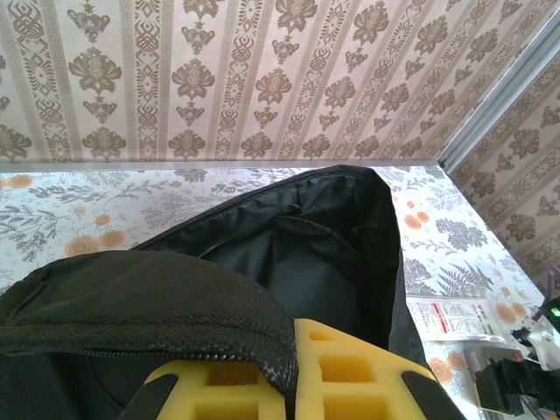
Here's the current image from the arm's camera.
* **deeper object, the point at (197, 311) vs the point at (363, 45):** the point at (363, 45)
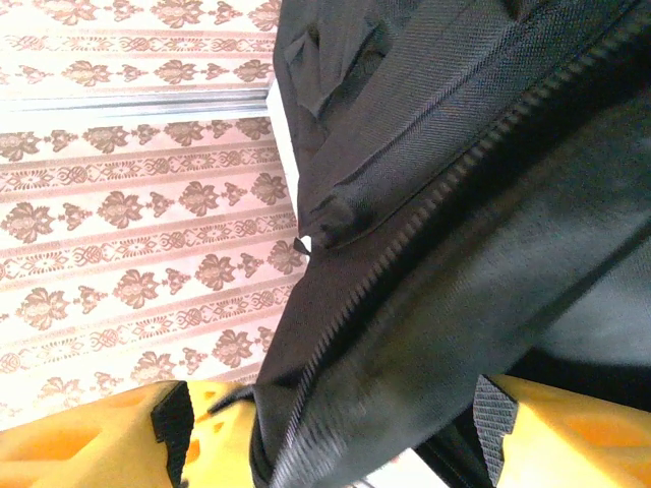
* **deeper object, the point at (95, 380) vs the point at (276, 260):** the point at (276, 260)
